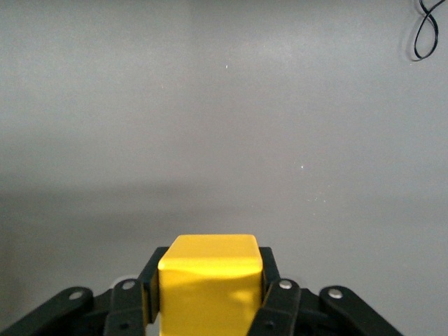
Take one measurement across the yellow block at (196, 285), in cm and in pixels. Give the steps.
True size: about 4.8 cm
Opposite edges: (159, 285), (261, 285)
Apparent size = 261 - 159 = 102 px
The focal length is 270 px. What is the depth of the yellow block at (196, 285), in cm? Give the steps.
Distance from the camera = focal length * true size / apparent size = 270 * 4.8 / 102 = 12.7 cm
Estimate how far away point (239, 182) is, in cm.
53.4
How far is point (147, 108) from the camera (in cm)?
50.4
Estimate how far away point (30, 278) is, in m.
0.597
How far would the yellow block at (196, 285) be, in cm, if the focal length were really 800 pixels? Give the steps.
Distance from the camera = focal length * true size / apparent size = 800 * 4.8 / 102 = 37.6 cm
